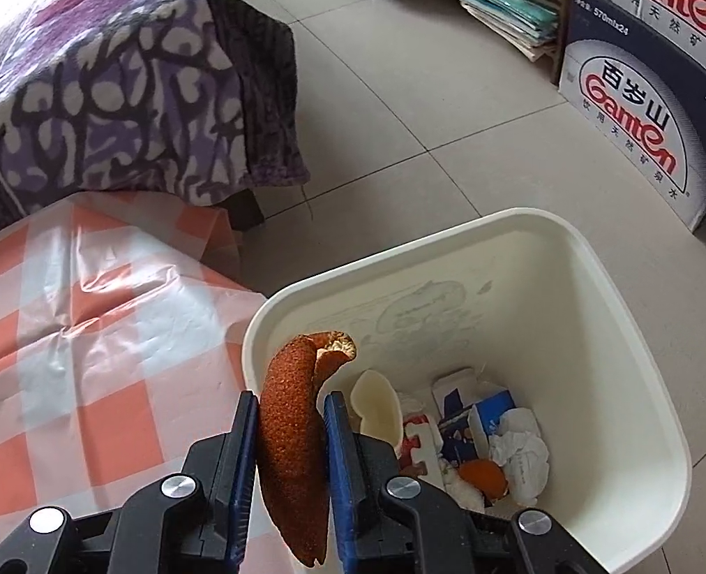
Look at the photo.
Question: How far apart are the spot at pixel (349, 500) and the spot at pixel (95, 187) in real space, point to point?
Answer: 43.2 cm

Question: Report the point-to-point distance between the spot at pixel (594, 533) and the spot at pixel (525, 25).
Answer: 76.4 cm

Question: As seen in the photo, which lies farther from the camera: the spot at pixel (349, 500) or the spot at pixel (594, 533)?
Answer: The spot at pixel (594, 533)

